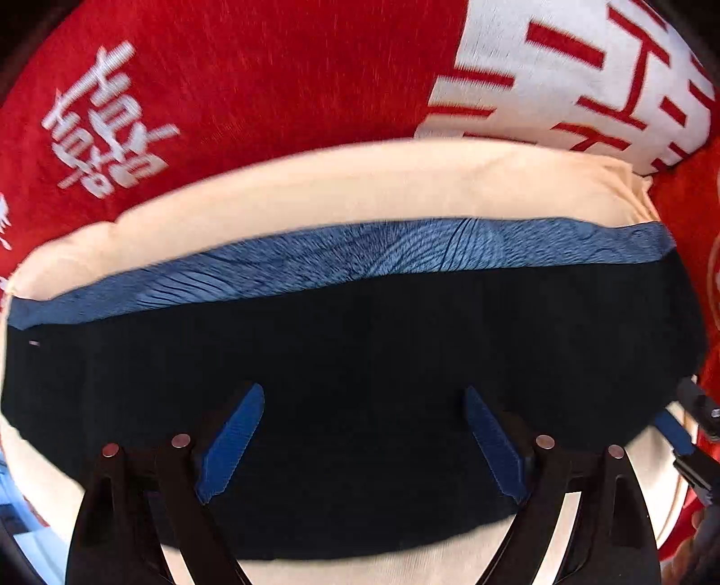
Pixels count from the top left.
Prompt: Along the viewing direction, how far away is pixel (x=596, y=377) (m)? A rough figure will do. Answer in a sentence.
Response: In this image, the depth of pixel (x=596, y=377) is roughly 0.12 meters.

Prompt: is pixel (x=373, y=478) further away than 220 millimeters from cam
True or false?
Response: false

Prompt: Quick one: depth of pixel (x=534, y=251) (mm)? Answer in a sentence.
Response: The depth of pixel (x=534, y=251) is 136 millimeters.

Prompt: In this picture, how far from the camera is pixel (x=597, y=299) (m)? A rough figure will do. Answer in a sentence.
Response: Relative to the camera, pixel (x=597, y=299) sits at a depth of 0.13 meters.

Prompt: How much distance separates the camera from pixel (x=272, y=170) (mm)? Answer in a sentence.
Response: The estimated depth of pixel (x=272, y=170) from the camera is 181 millimeters.

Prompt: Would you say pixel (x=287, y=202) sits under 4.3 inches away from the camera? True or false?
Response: false

